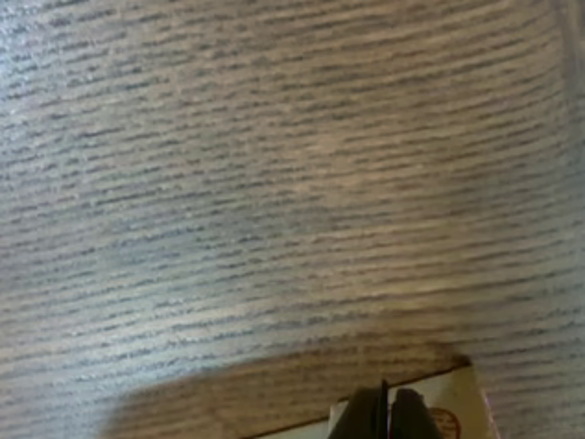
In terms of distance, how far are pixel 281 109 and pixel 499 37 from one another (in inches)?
1.41

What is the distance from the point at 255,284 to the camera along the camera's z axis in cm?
11.2

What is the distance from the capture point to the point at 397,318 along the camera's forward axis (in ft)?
0.37

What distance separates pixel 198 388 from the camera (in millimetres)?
124

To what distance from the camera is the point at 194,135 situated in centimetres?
10.0

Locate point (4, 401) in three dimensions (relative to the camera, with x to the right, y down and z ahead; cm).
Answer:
(-5.6, 3.6, 13.1)

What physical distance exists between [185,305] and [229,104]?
4.0 centimetres

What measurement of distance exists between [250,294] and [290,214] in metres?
0.02

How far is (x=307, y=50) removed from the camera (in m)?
0.09

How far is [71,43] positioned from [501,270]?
8.0cm

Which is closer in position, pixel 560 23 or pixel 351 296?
pixel 560 23

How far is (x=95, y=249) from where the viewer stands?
11.2 centimetres

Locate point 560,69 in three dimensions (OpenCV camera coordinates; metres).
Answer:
(0.042, -0.024, 0.088)

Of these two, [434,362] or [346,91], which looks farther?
[434,362]

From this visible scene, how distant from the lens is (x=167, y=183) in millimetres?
105

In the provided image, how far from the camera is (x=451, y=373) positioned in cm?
11.5

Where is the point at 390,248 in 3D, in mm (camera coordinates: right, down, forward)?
(18, 5, 105)

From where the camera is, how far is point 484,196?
9.9cm

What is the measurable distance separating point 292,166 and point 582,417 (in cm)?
8.0

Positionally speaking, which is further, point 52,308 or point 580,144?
point 52,308
